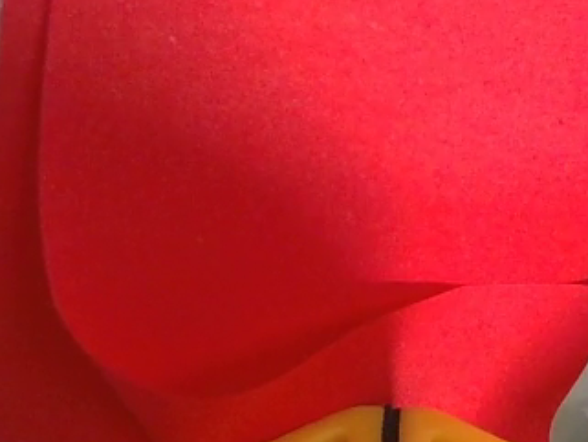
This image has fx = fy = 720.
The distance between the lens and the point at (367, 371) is 8.9cm.
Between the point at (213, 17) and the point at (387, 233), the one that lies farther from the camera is the point at (387, 233).
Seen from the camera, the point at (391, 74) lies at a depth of 7.4cm.
